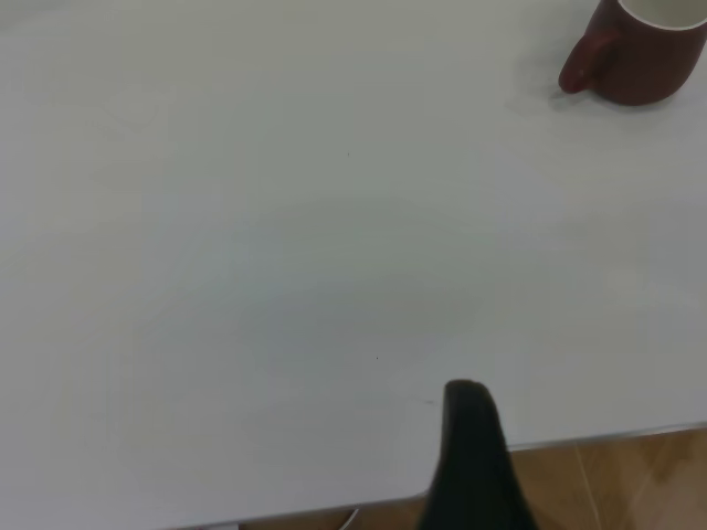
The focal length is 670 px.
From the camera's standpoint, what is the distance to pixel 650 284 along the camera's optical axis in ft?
1.705

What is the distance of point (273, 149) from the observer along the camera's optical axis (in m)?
0.578

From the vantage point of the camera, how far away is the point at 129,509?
0.454 metres

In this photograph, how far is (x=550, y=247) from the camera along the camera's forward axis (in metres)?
0.534

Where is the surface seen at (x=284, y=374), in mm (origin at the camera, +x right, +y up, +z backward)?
(-56, -74, -492)

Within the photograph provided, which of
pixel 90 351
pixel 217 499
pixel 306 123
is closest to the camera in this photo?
pixel 217 499

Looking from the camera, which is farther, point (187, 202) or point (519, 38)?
point (519, 38)

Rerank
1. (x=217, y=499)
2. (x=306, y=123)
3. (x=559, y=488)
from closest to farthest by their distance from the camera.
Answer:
1. (x=217, y=499)
2. (x=306, y=123)
3. (x=559, y=488)

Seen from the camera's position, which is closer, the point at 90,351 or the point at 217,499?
the point at 217,499

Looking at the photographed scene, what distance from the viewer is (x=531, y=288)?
1.703 feet

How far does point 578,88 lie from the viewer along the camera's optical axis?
0.574 m

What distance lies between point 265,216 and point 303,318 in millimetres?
95

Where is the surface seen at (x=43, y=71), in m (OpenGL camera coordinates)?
(-0.287, 0.183, -0.618)

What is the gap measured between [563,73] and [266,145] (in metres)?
0.256

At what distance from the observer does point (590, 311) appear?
0.510 meters

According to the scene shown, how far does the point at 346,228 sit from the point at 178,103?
0.641 ft

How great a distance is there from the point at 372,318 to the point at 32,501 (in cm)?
26.3

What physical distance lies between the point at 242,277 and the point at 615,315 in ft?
0.934

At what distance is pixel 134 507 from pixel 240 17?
17.39 inches

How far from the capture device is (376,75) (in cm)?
61.0

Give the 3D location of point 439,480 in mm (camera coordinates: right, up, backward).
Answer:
(11, -29, -95)

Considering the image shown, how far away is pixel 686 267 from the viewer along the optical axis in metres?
0.525

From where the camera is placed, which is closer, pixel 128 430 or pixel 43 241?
pixel 128 430
